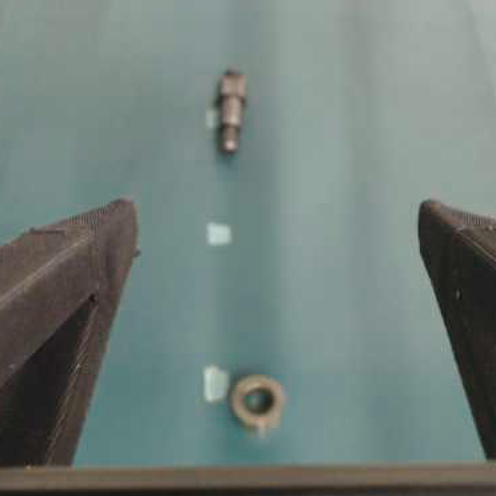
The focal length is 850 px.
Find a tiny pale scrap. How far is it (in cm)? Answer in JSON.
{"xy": [214, 383], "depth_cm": 40.2}
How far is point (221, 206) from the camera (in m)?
0.468
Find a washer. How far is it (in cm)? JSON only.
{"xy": [256, 401], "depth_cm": 39.4}
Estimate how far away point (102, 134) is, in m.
0.493
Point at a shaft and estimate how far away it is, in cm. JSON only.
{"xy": [229, 111], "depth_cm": 49.8}
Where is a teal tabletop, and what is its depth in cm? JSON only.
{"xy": [431, 62], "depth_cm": 56.3}
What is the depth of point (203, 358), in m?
0.409
